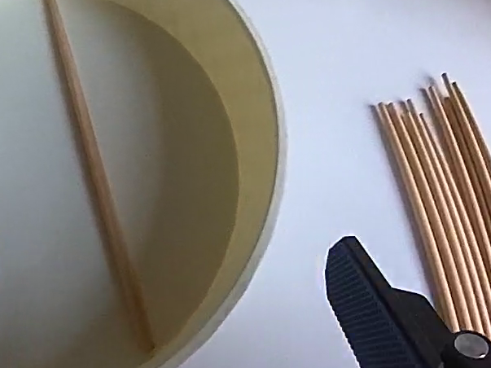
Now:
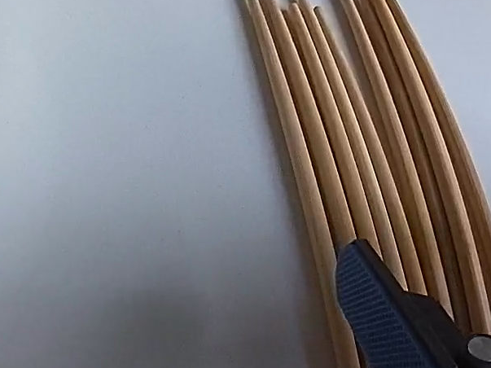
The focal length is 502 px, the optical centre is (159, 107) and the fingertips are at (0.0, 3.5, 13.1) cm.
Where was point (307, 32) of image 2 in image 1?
[417, 132]
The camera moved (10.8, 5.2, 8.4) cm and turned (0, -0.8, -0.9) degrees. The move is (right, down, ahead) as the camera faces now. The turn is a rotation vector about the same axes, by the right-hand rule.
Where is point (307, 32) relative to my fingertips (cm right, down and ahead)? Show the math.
Match in image 1: (417, 132)
Lens distortion: too large to triangulate
Depth by eye ≈ 20.9 cm
Right of the camera ≈ 6.4 cm
Down from the camera ≈ -3.3 cm
From the fingertips = (right, down, depth) - fingertips = (6.4, -3.3, 20.9) - (0.0, 3.5, 13.1) = (6.4, -6.8, 7.8) cm
Would the fingertips close on that exact spot? no
